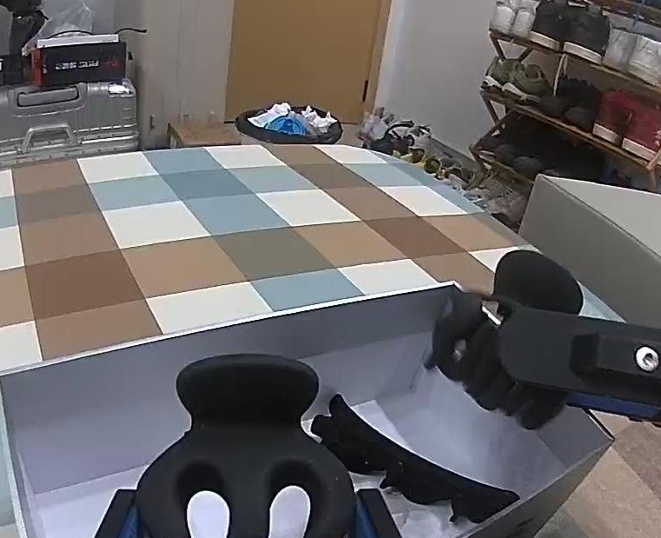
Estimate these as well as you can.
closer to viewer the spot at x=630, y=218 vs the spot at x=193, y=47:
the spot at x=630, y=218
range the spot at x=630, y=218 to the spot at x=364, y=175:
0.28 m
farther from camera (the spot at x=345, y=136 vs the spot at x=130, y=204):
the spot at x=345, y=136
